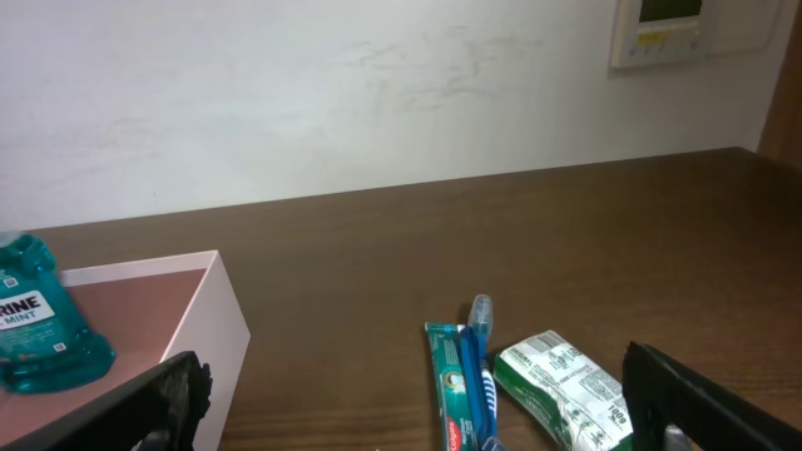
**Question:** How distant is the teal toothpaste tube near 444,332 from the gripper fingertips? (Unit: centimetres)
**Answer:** Approximately 24.2 cm.

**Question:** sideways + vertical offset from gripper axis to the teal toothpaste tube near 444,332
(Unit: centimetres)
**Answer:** The sideways and vertical offset from the gripper's axis to the teal toothpaste tube near 444,332 is 3.6 cm to the right and 14.5 cm down.

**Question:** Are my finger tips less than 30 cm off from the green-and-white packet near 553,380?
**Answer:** yes

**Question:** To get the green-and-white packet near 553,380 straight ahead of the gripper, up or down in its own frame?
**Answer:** Move down.

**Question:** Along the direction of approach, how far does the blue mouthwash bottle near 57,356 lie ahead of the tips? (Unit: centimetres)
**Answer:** 16.6 cm in the pointing direction.

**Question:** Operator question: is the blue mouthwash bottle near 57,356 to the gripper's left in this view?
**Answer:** yes

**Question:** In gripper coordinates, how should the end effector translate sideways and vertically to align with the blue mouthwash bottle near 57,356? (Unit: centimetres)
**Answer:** Shift 26.4 cm to the left and 15.0 cm down.

